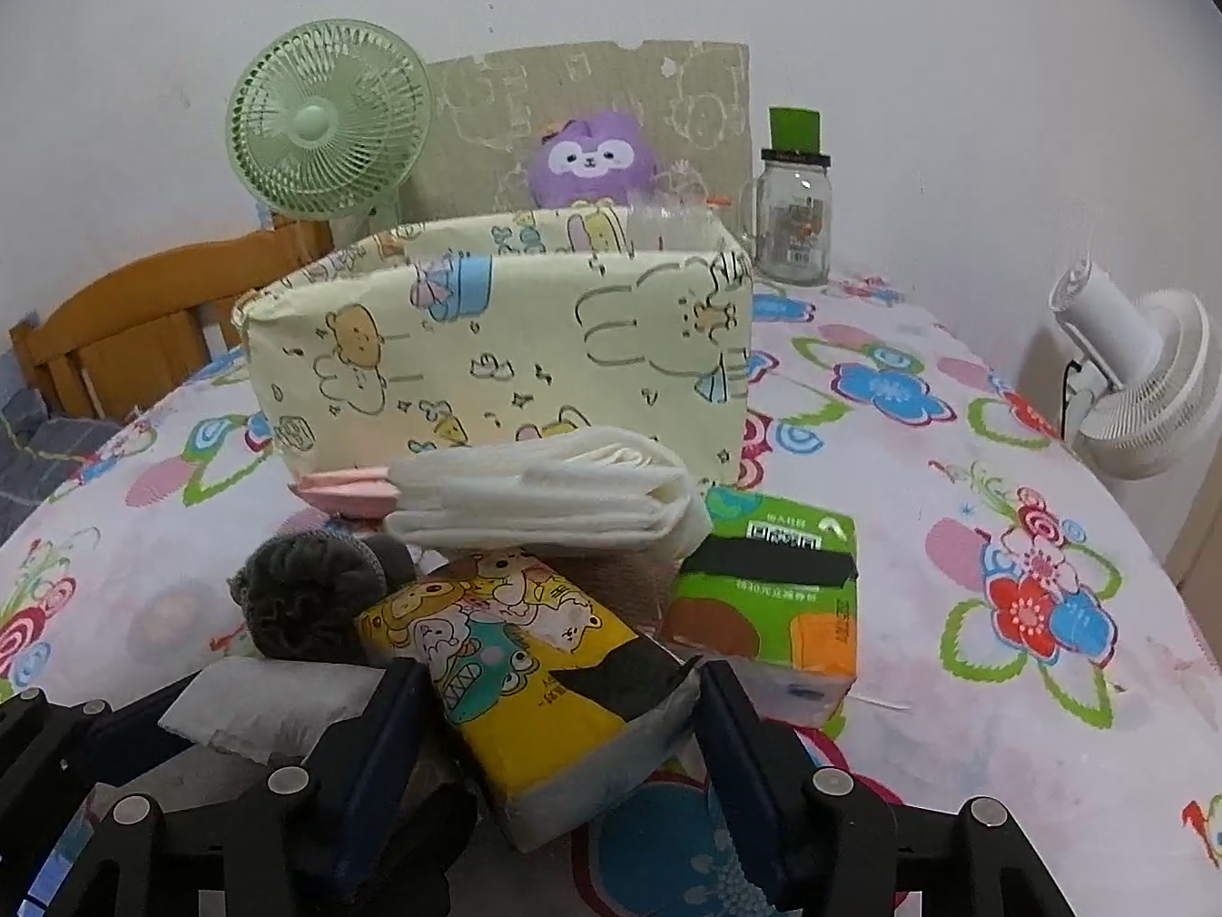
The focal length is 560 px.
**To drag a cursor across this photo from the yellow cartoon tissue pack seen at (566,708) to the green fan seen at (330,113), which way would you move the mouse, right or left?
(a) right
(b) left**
b

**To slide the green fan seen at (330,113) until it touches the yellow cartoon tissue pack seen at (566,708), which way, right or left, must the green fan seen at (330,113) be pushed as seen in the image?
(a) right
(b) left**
a

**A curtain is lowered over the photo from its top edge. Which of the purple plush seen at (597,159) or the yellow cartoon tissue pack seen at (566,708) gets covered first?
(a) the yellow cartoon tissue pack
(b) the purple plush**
b

